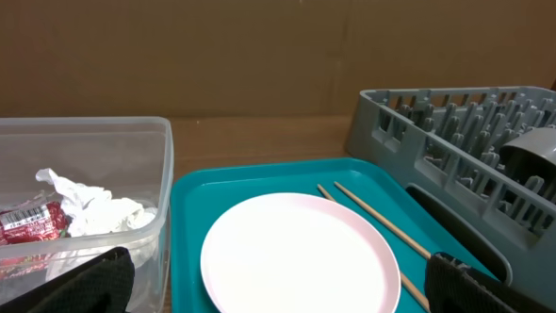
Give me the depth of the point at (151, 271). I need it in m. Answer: Close to 0.215 meters.
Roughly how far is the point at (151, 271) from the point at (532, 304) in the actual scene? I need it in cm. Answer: approx 21.5 centimeters
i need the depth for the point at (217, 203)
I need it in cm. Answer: 37.8 centimeters, roughly.
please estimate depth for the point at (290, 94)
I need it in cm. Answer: Close to 63.3 centimeters.
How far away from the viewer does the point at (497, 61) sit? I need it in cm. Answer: I'd estimate 72.4 centimeters.
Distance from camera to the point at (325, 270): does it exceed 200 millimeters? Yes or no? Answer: Yes.
